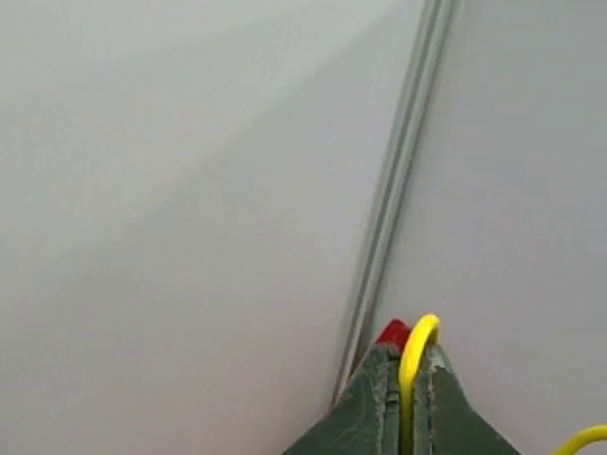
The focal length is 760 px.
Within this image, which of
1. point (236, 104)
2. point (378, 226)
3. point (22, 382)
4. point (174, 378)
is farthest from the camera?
point (378, 226)

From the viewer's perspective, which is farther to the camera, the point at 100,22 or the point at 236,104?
the point at 236,104

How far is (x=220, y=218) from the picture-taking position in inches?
34.33

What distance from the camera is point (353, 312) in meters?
1.077

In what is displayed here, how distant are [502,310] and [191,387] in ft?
1.287

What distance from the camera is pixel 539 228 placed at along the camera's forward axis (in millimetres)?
904

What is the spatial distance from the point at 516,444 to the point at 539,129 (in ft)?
1.288

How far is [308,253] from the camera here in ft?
3.232

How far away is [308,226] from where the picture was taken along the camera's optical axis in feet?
3.184

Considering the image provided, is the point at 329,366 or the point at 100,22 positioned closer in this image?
the point at 100,22

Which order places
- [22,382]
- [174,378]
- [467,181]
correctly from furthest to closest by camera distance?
[467,181] → [174,378] → [22,382]

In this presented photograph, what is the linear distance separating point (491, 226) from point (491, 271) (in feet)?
0.187

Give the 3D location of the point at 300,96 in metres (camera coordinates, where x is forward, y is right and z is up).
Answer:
(0.899, -0.001, 0.152)

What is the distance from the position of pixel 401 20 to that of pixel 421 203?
24.0 centimetres

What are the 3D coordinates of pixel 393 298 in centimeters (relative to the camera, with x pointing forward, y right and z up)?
(105.2, 12.7, -9.9)

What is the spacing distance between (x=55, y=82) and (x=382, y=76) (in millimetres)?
430

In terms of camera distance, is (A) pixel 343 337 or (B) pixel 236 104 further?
(A) pixel 343 337

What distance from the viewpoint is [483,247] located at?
37.67 inches

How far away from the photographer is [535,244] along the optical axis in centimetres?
90.6

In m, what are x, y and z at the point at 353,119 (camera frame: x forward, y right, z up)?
(0.971, 0.065, 0.136)

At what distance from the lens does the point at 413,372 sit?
0.408 feet

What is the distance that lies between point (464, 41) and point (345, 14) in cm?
18.2

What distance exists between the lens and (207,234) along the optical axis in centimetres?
86.5
